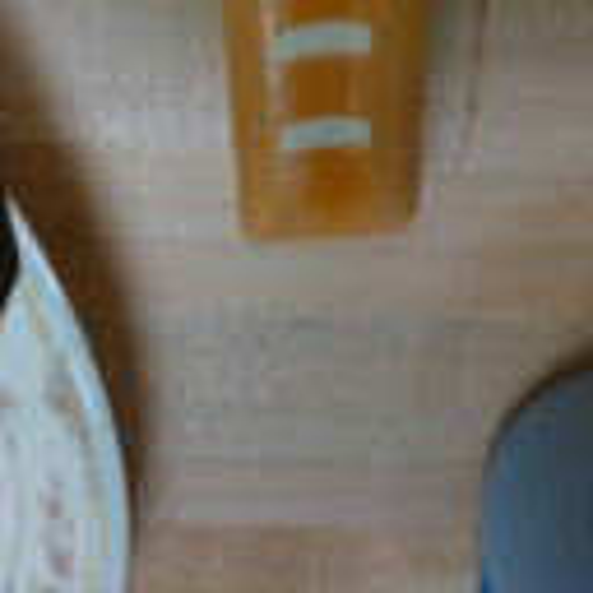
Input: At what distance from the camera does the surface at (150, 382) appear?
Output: 18.3 centimeters or so.
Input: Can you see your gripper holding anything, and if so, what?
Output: Nothing that can be seen.
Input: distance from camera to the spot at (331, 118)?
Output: The spot at (331, 118) sits about 11.6 centimeters away.
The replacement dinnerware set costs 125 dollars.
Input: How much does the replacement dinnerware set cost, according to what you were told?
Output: The replacement dinnerware set costs 125 dollars.
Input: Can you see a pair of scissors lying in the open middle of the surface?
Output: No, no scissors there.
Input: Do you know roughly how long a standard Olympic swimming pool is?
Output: 50 metres
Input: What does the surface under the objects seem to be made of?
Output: Wood
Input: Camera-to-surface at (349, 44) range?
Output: 11.1 centimeters, roughly.
